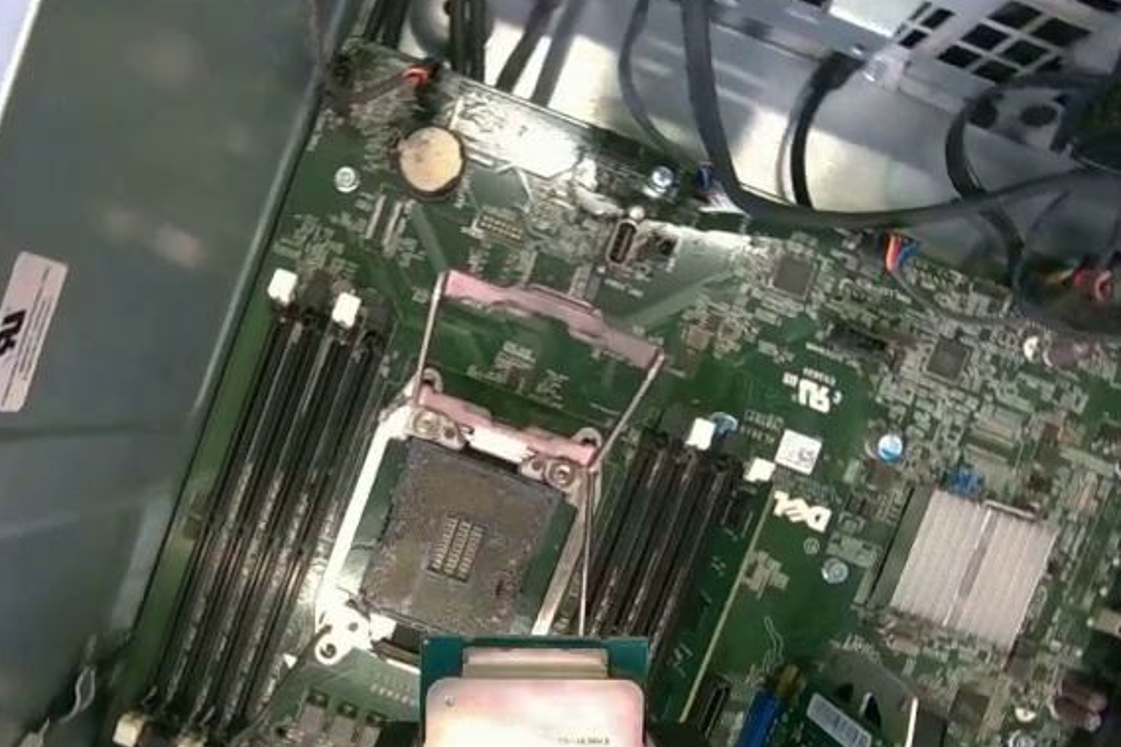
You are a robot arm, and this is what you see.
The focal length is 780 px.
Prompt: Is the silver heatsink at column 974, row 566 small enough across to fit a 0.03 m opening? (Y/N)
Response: N.

